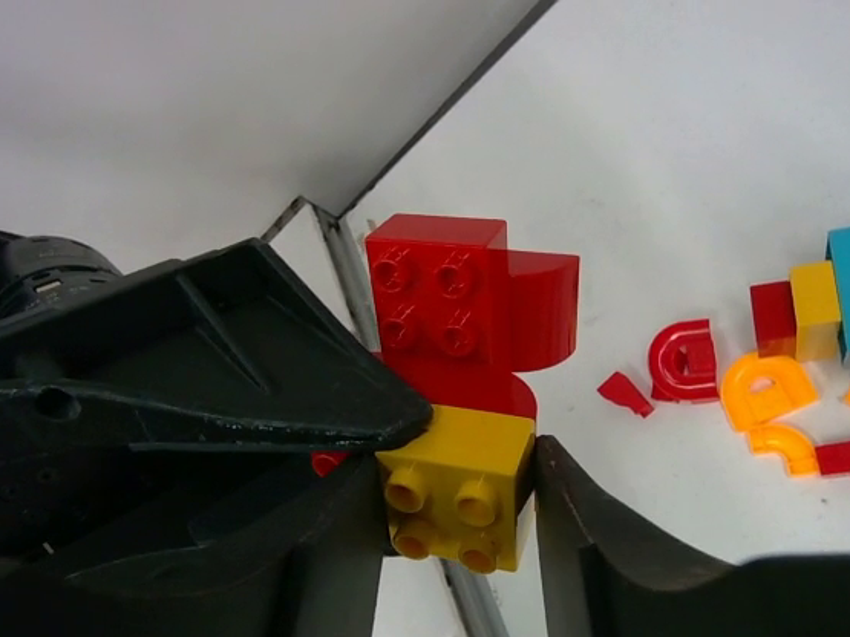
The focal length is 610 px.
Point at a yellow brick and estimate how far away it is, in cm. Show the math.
Position in the image: (458, 486)
Opposite edges: (443, 556), (464, 409)
Size in pixels = √((464 − 443)² + (556 − 409)²) = 148 px
Physical size ≈ 3.4 cm
Distance from the camera = focal length × physical size ÷ size in pixels = 610 × 3.4 ÷ 148 = 14.0 cm
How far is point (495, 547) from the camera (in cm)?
13.5
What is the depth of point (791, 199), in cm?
36.9
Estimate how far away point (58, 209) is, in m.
0.589
